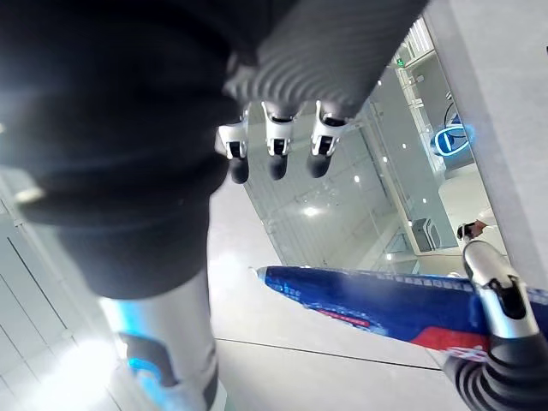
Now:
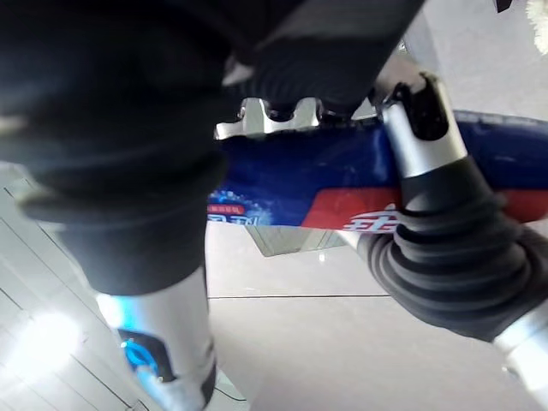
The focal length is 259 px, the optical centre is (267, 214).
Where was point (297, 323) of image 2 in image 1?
[334, 385]
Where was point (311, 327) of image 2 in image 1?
[349, 393]
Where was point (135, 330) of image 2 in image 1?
on the gripper
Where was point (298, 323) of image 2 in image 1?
[335, 385]
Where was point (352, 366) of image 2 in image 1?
out of view
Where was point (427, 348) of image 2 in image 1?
out of view
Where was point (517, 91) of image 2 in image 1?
out of view
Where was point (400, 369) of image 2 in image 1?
out of view
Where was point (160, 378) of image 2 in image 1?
on the gripper
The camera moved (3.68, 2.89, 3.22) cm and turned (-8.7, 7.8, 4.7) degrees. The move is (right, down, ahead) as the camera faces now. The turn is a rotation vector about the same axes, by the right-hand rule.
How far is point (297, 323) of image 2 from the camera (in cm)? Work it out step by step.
Same point in image 1: (334, 385)
Lens distortion: small
With the camera's turn undone = (334, 385) rotated by (8.7, -7.8, -4.7) degrees = (304, 326)
Disparity in x = 304 - 297 = 7 px, too small to triangulate
Depth ≈ 113.1 cm
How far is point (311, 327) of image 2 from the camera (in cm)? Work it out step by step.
Same point in image 1: (349, 393)
Lens distortion: small
With the camera's turn undone = (349, 393) rotated by (8.7, -7.8, -4.7) degrees = (318, 330)
Disparity in x = 318 - 311 = 7 px, too small to triangulate
Depth ≈ 109.7 cm
